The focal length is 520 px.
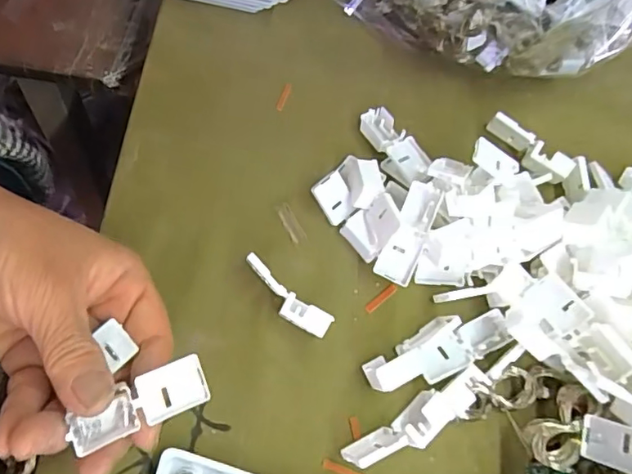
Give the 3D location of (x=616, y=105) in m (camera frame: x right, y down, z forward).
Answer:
(0.202, -0.091, 0.377)

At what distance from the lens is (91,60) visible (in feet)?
1.198

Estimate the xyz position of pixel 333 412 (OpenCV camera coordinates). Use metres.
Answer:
(0.007, 0.087, 0.278)

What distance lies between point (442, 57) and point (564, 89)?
0.088 meters

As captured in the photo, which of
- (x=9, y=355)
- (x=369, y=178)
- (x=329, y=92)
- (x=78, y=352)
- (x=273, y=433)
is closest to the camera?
(x=78, y=352)

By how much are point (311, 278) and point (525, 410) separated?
0.408ft

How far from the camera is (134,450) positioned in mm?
252

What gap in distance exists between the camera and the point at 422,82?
357 mm

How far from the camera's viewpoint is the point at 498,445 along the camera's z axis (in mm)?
288

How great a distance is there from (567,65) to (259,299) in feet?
0.818

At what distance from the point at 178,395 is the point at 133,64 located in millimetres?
259

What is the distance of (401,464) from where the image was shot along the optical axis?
27.5 cm

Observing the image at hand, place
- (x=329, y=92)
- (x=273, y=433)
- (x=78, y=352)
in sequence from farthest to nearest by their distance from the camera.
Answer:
(x=329, y=92), (x=273, y=433), (x=78, y=352)

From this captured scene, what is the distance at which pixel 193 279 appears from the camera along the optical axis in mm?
286

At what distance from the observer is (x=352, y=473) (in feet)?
0.884

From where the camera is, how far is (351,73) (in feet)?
1.162

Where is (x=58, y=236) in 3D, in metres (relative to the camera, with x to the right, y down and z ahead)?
(-0.114, 0.000, 0.222)

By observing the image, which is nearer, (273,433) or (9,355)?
(9,355)

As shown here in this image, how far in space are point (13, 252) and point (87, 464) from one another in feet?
0.292

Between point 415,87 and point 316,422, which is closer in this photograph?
point 316,422

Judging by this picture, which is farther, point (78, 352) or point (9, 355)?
point (9, 355)

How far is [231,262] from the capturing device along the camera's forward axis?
0.294 m
